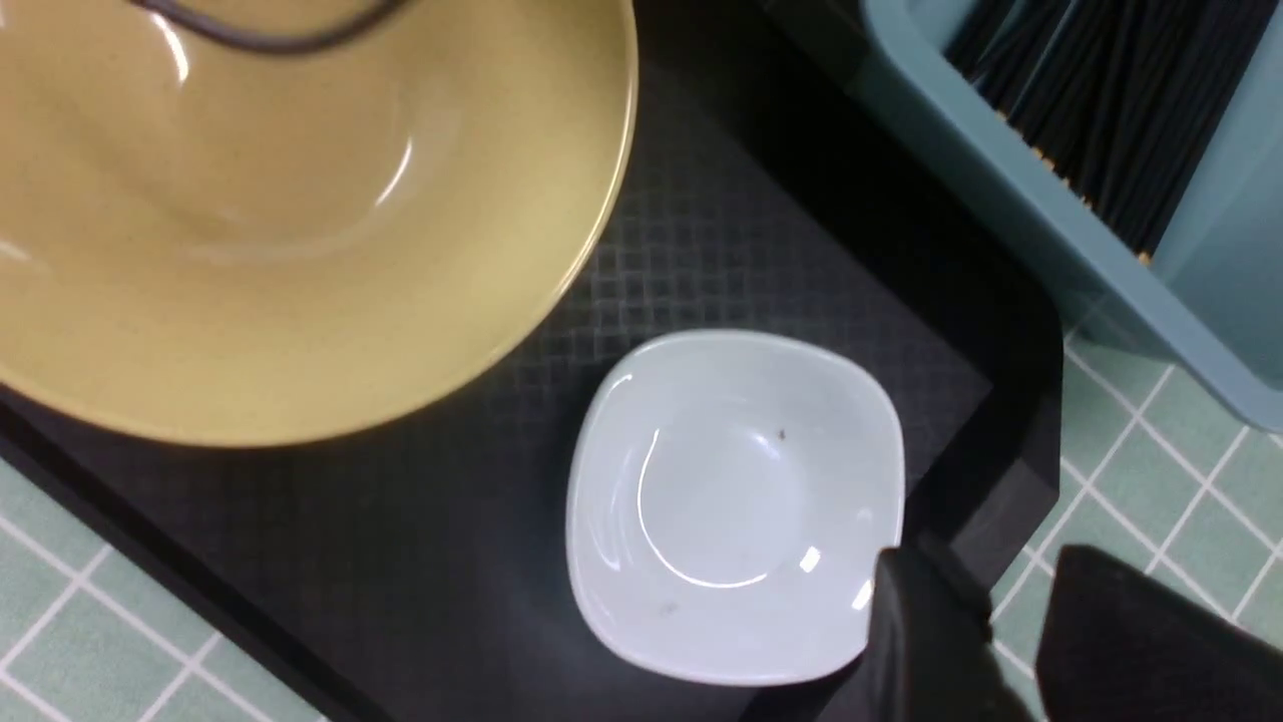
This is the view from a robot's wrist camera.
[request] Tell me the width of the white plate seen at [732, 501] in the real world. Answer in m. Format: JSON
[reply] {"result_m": 0.125}
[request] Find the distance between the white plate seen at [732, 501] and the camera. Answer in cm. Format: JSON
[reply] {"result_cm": 35.9}
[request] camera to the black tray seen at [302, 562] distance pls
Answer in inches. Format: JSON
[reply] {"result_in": 13.1}
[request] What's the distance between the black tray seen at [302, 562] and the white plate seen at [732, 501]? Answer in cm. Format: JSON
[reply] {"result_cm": 16.2}
